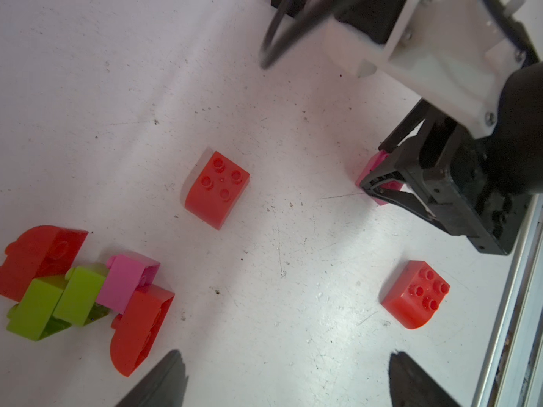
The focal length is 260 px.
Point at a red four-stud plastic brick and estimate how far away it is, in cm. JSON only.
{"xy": [412, 300], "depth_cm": 20.9}
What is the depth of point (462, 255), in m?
0.242
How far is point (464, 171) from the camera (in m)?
0.118
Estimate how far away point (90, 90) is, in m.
0.205
